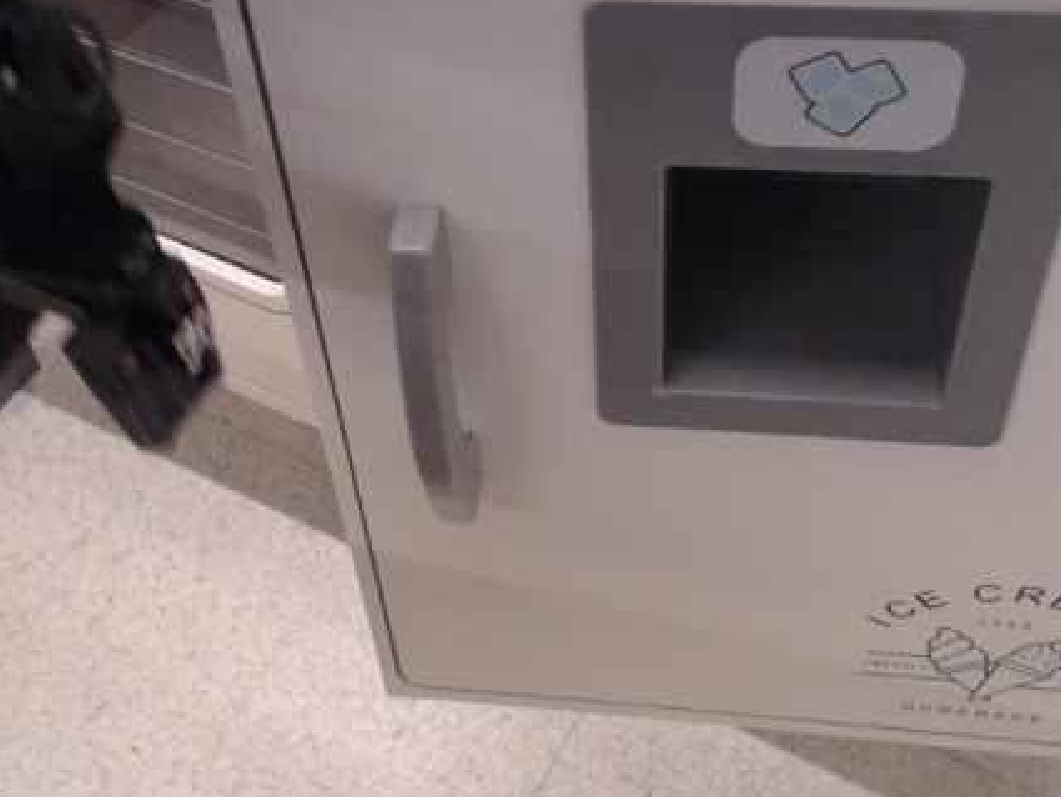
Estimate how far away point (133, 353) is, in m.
0.324
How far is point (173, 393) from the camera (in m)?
0.357
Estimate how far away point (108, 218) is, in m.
0.319
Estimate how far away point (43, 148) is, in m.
0.319
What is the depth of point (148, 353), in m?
0.329
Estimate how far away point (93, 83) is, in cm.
32.7
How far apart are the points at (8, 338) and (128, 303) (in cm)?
8.3
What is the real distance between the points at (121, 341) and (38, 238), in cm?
2.8
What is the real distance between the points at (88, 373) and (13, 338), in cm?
6.6
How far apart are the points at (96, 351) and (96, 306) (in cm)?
1.0
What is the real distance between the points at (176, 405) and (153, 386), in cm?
2.6
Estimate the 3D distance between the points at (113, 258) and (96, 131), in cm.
3.5
